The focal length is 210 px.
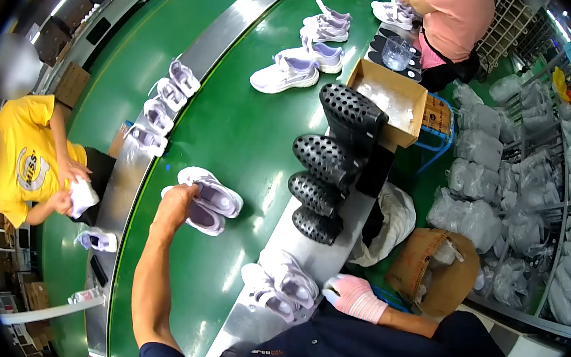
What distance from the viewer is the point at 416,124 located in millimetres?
561

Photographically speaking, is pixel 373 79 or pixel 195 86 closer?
pixel 373 79

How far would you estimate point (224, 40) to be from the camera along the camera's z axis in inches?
30.76

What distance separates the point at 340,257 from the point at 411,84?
624mm

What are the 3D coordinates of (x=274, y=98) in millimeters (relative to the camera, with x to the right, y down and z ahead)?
(-43, -298, 744)

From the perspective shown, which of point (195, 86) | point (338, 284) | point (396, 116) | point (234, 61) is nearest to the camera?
point (338, 284)

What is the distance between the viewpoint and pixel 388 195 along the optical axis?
1111mm

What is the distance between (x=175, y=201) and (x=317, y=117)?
1.841 feet

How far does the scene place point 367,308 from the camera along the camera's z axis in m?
0.35

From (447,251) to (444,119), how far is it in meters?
0.76

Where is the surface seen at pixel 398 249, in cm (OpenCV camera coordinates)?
(77.7, 49.0, 125.1)

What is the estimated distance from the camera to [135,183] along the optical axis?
2.394ft

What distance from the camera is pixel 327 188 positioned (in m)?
0.47

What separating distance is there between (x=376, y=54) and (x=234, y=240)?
0.85m

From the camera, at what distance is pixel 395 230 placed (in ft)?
3.47

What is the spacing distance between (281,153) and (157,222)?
1.571 feet

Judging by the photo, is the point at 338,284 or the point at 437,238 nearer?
the point at 338,284

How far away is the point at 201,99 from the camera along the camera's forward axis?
78.8 centimetres

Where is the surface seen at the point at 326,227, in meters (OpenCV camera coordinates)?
(0.100, 0.119, 0.499)

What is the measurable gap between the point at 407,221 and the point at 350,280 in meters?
0.94

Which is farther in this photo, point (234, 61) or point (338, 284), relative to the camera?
point (234, 61)

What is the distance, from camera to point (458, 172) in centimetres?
104.3

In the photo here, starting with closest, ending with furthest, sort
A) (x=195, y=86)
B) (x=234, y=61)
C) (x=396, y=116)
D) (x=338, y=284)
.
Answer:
1. (x=338, y=284)
2. (x=396, y=116)
3. (x=195, y=86)
4. (x=234, y=61)
